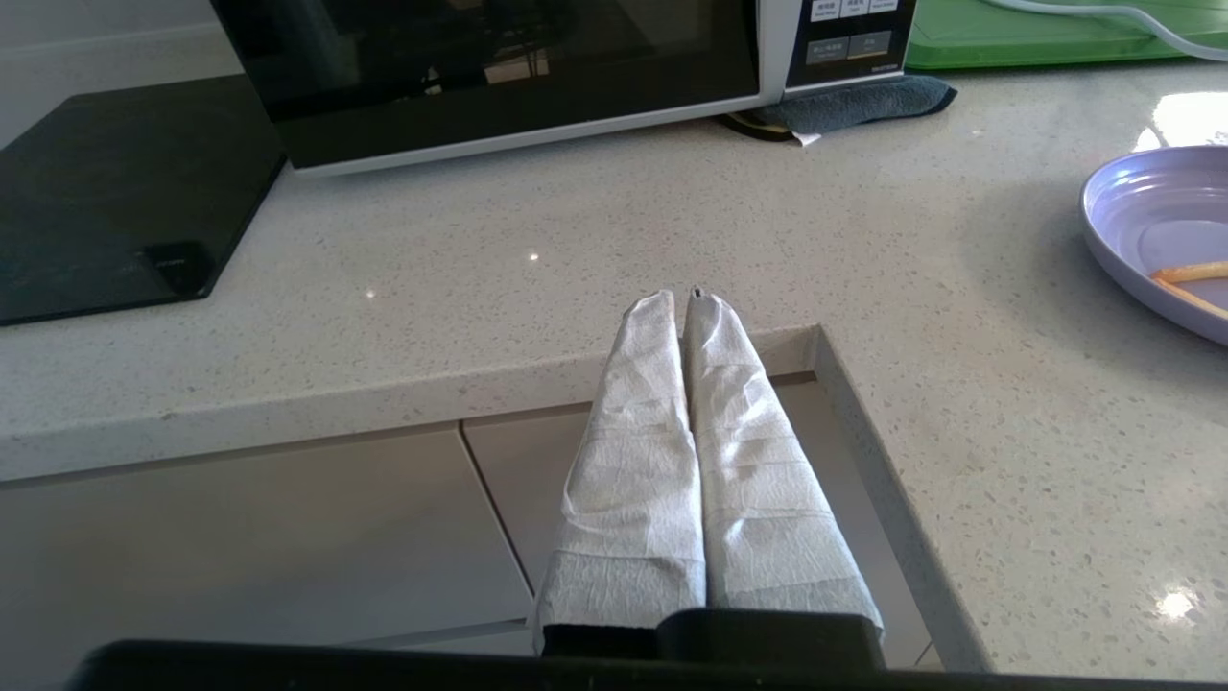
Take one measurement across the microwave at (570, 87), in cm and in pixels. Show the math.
Actual span ≈ 41.9 cm
Edges: (254, 87), (830, 87)
Span in the image = 830 − 254 = 576 px
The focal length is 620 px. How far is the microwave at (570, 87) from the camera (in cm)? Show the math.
Depth = focal length × actual span / span in the image = 620 × 41.9 / 576 = 45.1 cm
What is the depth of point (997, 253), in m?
0.356
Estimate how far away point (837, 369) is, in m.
0.315
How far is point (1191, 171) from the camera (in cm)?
38.8
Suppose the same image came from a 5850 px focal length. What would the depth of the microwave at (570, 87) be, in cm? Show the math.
Depth = focal length × actual span / span in the image = 5850 × 41.9 / 576 = 425.5 cm
